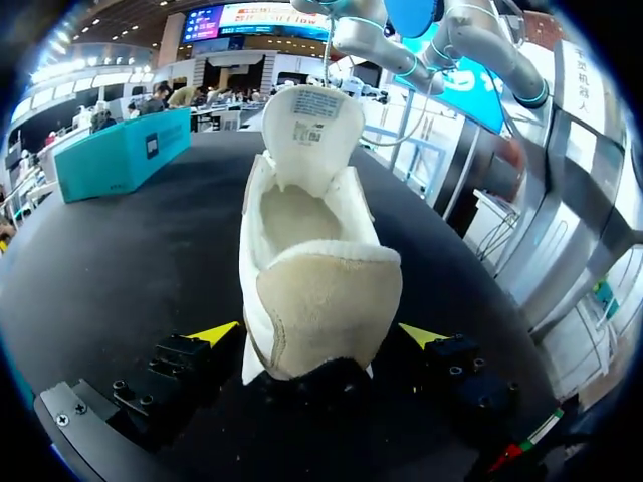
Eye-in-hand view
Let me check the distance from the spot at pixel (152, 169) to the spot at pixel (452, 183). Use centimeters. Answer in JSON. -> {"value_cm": 218.3}
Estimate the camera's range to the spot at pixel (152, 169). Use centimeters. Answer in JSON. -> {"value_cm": 35.1}
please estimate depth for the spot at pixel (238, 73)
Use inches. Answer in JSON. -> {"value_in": 158.6}
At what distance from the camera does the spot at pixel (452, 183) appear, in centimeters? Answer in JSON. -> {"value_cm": 169.6}
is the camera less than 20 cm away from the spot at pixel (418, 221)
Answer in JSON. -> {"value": false}
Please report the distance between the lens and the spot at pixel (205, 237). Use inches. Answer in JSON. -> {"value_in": 9.3}
